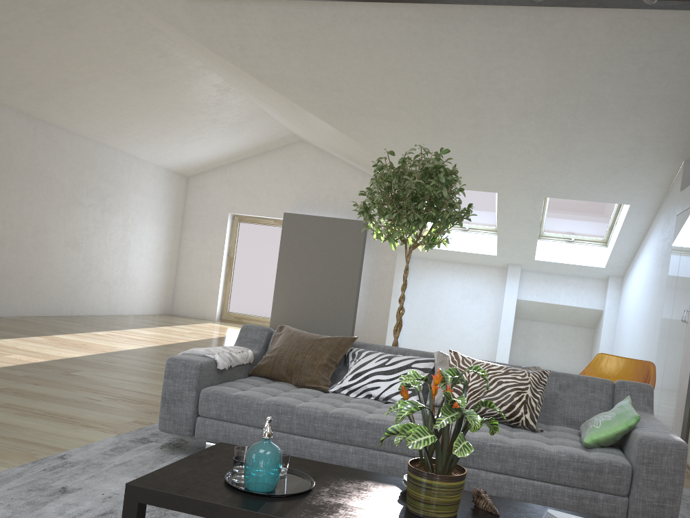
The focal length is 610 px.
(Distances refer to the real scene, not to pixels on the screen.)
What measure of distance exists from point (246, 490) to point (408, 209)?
2.50 metres

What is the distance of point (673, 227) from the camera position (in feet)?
21.4

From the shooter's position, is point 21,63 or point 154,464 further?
point 21,63

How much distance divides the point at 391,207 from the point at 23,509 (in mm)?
2532

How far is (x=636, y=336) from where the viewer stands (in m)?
7.61

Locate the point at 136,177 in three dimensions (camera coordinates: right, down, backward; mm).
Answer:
(-3633, -1403, -11110)

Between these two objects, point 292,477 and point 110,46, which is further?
point 110,46

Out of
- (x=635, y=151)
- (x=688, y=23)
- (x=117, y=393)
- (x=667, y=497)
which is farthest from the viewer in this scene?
(x=635, y=151)

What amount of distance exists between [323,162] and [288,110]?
339 cm

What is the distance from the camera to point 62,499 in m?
2.50

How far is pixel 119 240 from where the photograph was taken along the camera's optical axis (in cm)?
1083

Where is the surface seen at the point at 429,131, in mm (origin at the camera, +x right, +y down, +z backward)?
(983, -1470, -7147)

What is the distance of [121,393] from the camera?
183 inches

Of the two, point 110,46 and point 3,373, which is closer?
point 3,373

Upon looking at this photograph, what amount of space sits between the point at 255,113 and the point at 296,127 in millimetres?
728

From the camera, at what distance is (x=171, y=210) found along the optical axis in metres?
12.2

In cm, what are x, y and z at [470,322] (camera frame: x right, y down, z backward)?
(209, 105, -997)

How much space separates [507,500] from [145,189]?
409 inches

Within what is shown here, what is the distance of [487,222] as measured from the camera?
373 inches

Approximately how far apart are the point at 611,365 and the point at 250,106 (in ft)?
23.0

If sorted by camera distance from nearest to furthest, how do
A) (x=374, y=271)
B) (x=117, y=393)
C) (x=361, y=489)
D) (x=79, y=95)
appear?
(x=361, y=489) < (x=117, y=393) < (x=79, y=95) < (x=374, y=271)

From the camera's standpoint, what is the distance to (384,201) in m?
3.95

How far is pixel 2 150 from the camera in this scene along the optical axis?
845 cm
